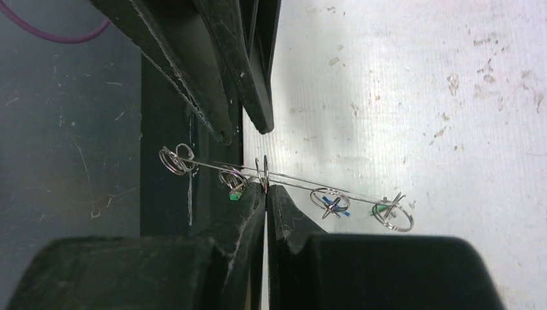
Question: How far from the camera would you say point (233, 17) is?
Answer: about 0.104m

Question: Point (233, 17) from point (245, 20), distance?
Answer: about 0.020m

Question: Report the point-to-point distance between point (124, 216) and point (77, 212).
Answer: about 0.074m

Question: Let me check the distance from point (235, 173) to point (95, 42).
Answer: about 0.277m

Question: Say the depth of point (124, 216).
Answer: about 0.353m

